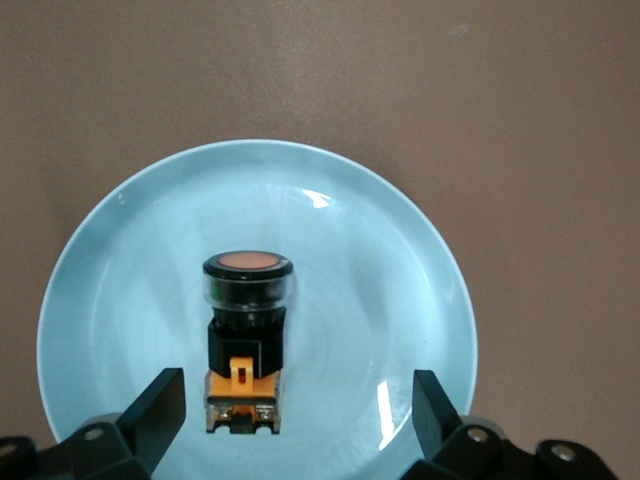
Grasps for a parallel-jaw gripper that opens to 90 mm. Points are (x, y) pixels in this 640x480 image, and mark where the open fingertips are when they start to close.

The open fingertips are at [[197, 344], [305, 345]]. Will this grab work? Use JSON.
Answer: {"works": true}

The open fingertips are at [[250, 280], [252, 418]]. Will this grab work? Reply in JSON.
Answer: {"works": false, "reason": "finger_hits_object"}

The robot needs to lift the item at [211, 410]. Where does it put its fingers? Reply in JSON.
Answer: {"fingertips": [[193, 327], [312, 335]]}

